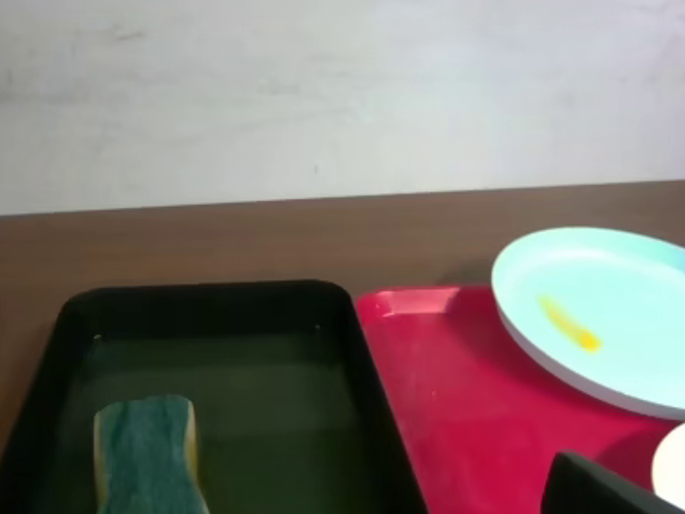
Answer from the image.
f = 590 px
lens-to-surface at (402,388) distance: 37.0 centimeters
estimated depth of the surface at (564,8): 61.8 centimeters
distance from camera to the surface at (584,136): 69.0 centimeters
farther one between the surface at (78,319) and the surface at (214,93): the surface at (214,93)
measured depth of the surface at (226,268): 49.5 centimeters
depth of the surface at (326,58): 58.2 centimeters
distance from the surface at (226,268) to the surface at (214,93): 18.7 centimeters
